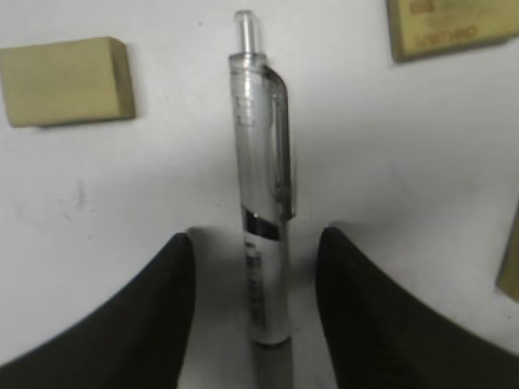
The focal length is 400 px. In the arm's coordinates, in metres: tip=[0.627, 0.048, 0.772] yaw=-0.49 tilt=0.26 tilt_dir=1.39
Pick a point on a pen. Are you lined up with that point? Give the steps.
Pen: at (264, 203)
Spot straight below the gripper: (257, 263)
Gap right in the picture ≈ 0.002 m
Gap up in the picture ≈ 0.020 m
Picture right, in the arm's axes = (cos(yaw), sin(yaw)) = (cos(-0.49), sin(-0.49)) = (0.882, -0.471)
Picture up, in the arm's axes = (-sin(yaw), cos(yaw)) = (0.471, 0.882)
Move = gap right × picture right + gap up × picture up = 0.002 × (0.882, -0.471) + 0.020 × (0.471, 0.882) = (0.011, 0.017) m
Goal = tip + move = (0.627, 0.048) + (0.011, 0.017) = (0.638, 0.065) m
Distance to move = √(0.011² + 0.017²) = 0.02025 m
Lined up (within 0.02 m)? 0.02025 ≥ 0.02, so no
